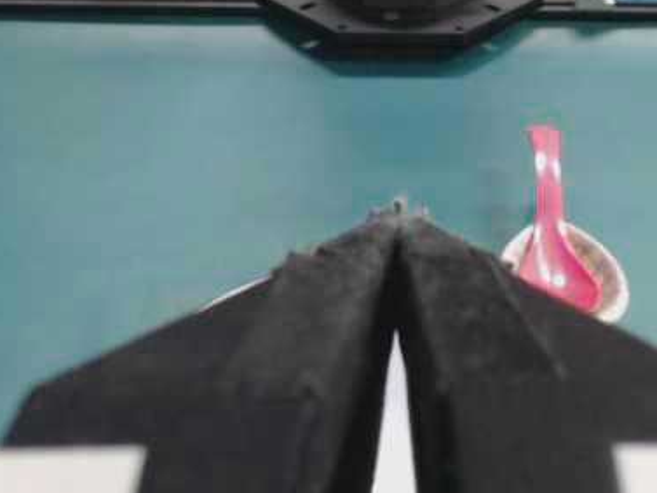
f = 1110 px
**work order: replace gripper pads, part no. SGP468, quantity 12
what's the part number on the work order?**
the part number is SGP468.

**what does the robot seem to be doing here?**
probably handling tableware

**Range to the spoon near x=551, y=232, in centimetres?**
About 54.5 cm.

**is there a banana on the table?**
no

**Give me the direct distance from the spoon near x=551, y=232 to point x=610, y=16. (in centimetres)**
About 31.3 cm.

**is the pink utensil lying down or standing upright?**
lying down

